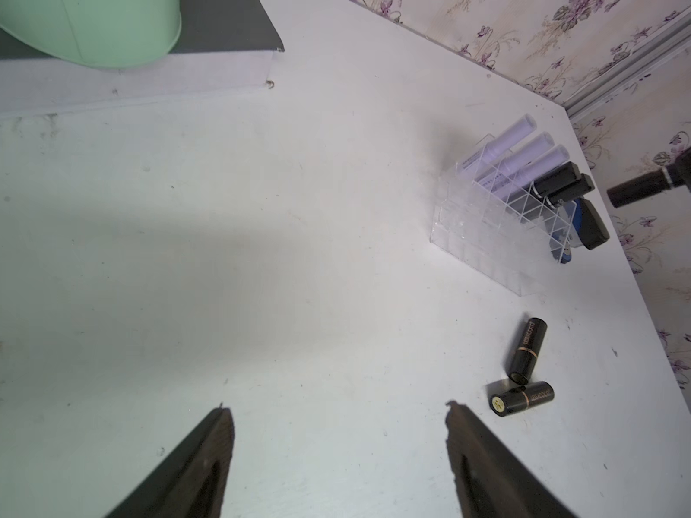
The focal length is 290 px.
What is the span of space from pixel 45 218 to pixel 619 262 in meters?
0.759

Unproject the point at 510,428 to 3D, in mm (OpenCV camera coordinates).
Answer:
(163, 157, 291)

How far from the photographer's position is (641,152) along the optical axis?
1.995 feet

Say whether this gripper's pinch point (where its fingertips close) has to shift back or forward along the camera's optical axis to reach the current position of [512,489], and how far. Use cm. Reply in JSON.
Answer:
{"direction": "back", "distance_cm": 3.3}

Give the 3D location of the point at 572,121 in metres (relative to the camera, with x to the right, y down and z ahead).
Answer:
(0.553, -0.316, 0.709)

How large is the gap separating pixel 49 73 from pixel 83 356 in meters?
0.158

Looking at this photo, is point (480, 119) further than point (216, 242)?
Yes

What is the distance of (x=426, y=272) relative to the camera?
0.303 metres

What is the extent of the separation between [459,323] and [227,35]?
1.049 ft

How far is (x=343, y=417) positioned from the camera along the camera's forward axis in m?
0.220

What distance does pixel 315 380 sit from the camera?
21.8 centimetres

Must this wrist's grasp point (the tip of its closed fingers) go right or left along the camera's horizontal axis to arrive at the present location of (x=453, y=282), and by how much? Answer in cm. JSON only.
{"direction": "right", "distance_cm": 11.8}

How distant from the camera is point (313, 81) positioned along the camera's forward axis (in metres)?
0.311

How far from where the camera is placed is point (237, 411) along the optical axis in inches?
7.46

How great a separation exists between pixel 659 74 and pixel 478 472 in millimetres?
878

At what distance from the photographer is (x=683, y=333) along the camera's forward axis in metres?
0.553

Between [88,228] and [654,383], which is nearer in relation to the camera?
[88,228]

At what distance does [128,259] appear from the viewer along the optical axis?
187 mm

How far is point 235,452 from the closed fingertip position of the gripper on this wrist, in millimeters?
127

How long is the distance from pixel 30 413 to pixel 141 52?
0.202 m

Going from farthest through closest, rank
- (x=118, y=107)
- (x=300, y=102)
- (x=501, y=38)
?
(x=501, y=38)
(x=300, y=102)
(x=118, y=107)

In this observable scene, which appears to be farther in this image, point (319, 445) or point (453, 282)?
point (453, 282)

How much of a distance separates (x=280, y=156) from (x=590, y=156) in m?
0.771

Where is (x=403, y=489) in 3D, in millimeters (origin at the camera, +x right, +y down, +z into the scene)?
(44, 165, 224)

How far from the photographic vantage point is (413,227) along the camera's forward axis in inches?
12.40

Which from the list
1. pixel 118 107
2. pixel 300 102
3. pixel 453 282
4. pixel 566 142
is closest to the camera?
pixel 118 107

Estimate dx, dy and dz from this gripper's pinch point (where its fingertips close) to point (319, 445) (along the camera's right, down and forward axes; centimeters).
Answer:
(-1.7, 7.4, 11.0)
